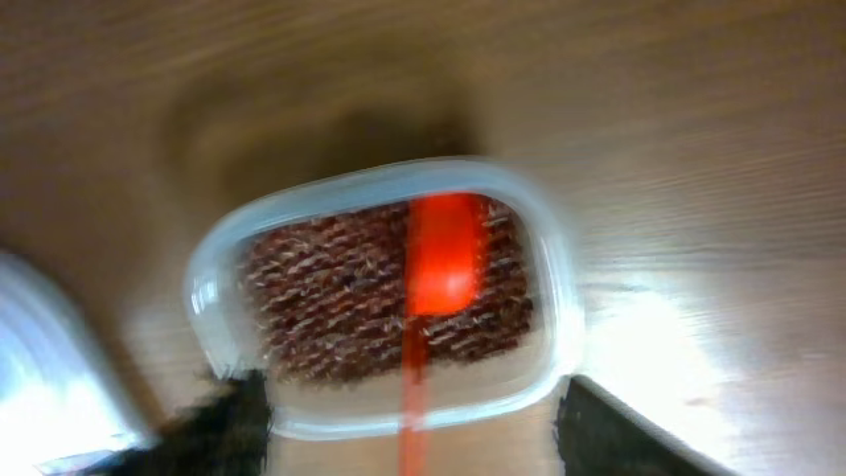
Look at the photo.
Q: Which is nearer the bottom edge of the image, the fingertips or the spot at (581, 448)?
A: The spot at (581, 448).
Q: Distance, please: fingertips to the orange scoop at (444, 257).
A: Around 10.0 centimetres.
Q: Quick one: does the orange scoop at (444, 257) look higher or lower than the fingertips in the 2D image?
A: Higher.
